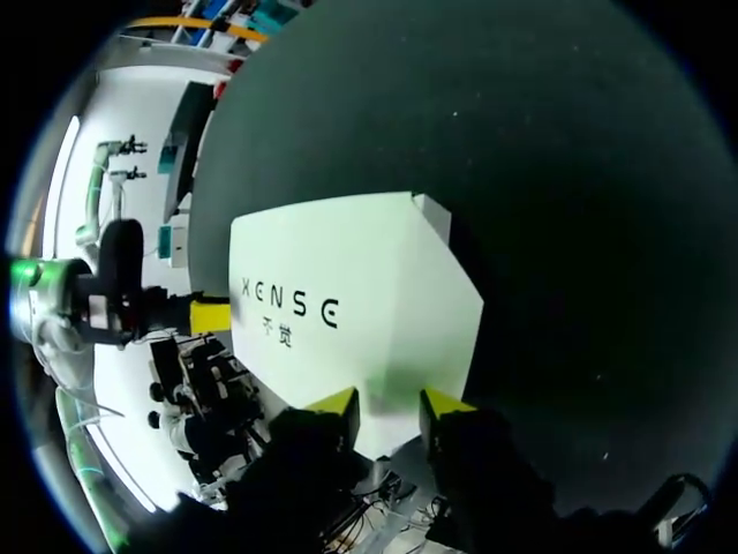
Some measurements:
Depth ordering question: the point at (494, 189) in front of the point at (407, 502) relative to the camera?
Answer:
Yes.
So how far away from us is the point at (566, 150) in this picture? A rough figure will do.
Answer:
8 cm.
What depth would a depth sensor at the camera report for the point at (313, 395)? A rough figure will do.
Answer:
14 cm.
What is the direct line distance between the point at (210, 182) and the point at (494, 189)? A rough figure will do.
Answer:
53 cm.
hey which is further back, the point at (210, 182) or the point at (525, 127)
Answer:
The point at (210, 182).
